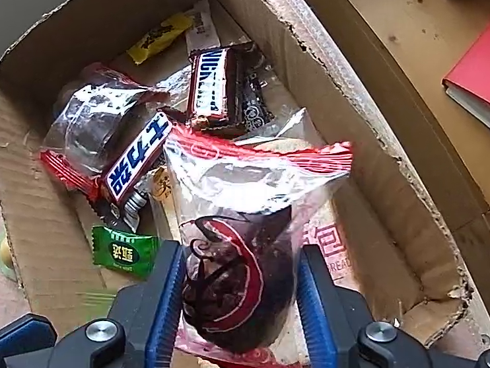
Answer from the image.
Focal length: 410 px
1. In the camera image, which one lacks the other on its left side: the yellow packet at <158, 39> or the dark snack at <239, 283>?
The yellow packet.
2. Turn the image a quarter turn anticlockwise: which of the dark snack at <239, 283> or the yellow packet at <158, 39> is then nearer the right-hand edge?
The dark snack.
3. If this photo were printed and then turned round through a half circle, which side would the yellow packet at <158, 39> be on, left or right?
Right.
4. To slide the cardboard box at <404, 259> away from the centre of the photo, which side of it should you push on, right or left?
Left.
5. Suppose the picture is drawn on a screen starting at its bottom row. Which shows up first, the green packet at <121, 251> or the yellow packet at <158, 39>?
The green packet.
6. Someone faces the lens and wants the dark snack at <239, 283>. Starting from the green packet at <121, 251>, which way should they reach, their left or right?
Left.
